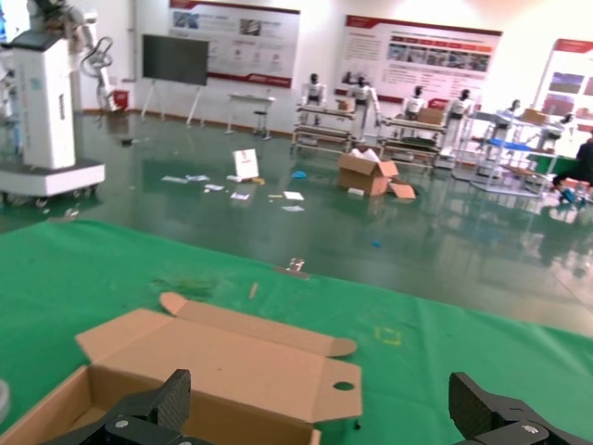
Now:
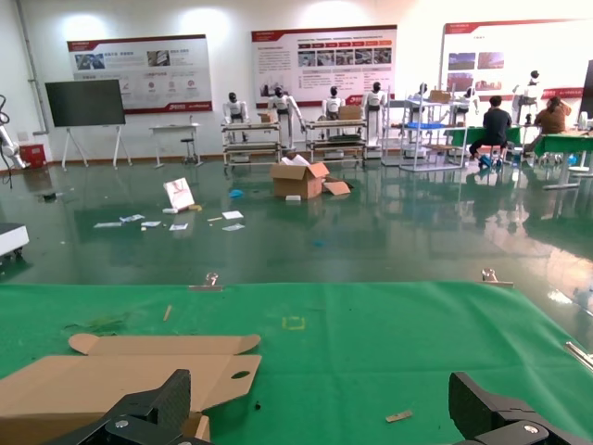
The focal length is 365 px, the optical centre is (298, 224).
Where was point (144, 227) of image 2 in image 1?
[207, 189]
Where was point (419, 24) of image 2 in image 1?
[528, 35]
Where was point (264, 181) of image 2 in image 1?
[328, 168]
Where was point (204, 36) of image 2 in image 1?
[298, 12]
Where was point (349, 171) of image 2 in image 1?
[415, 176]
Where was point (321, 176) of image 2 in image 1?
[389, 176]
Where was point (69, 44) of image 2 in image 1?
[171, 0]
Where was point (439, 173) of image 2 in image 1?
[512, 198]
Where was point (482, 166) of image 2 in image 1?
[562, 200]
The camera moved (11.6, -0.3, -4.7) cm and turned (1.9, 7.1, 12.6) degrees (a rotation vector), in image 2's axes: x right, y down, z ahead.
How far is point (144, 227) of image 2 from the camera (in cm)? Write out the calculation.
Match in image 1: (207, 189)
Lens distortion: small
With the camera's turn undone = (207, 189) rotated by (-1.9, -7.1, -12.6) degrees = (153, 226)
Parallax in x = 153 - 144 = 9 px, too small to triangulate
Estimated depth ≈ 376.6 cm
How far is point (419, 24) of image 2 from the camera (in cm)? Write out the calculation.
Match in image 1: (528, 35)
Lens distortion: small
With the camera's turn undone = (528, 35) rotated by (-1.9, -7.1, -12.6) degrees = (425, 23)
Parallax in x = 425 - 419 = 6 px, too small to triangulate
Estimated depth ≈ 684.4 cm
